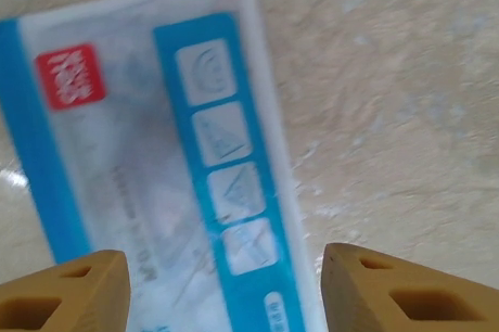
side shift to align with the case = 0.026 m to the left.
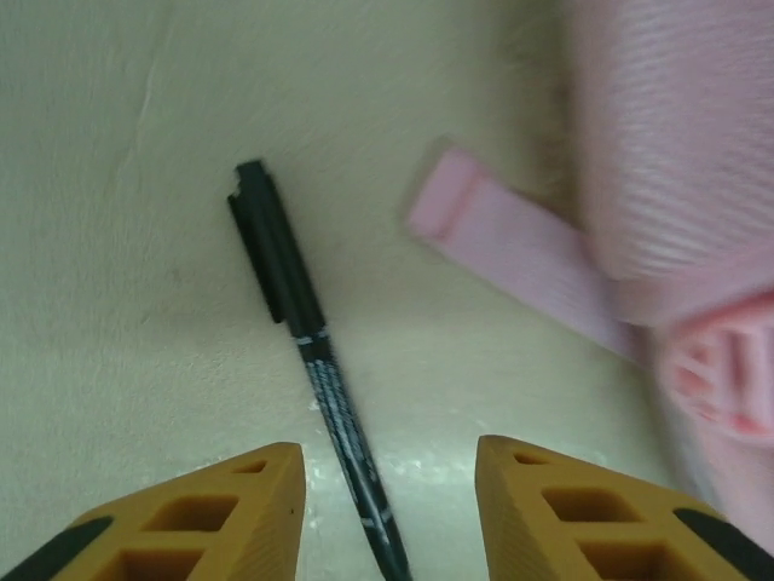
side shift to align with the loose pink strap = 0.037 m to the right.
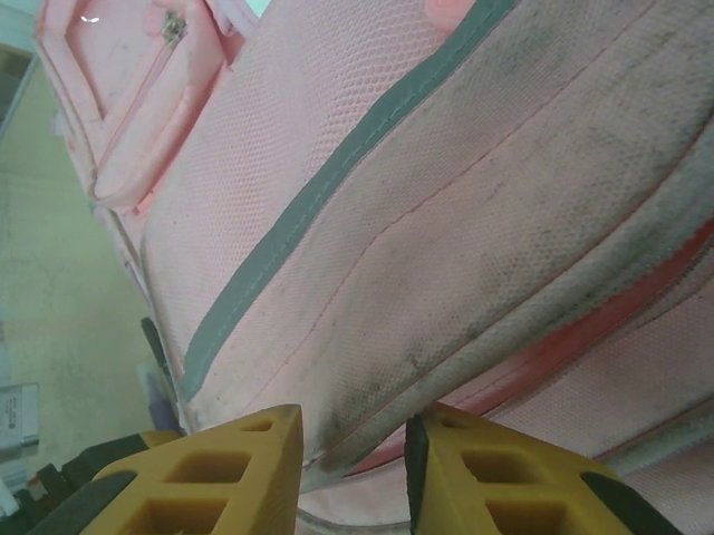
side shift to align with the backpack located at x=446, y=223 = 0.015 m to the right.
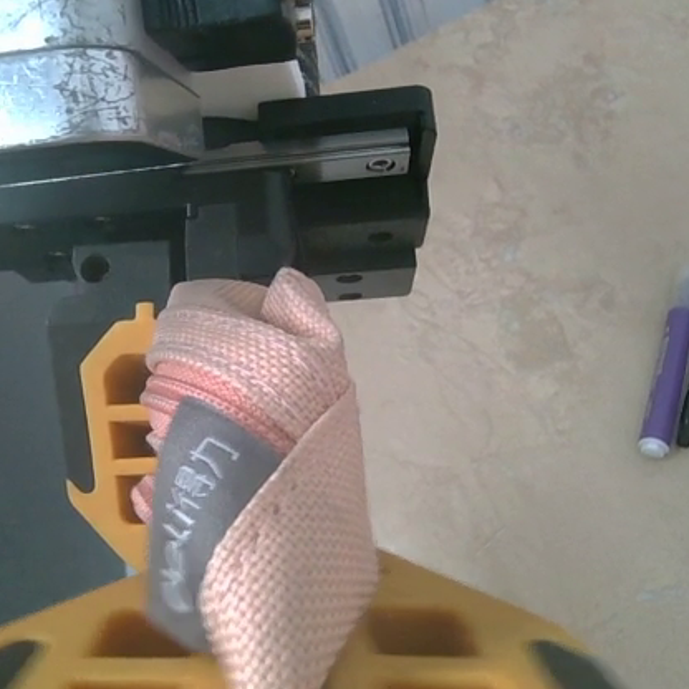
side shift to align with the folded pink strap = 0.003 m to the left.
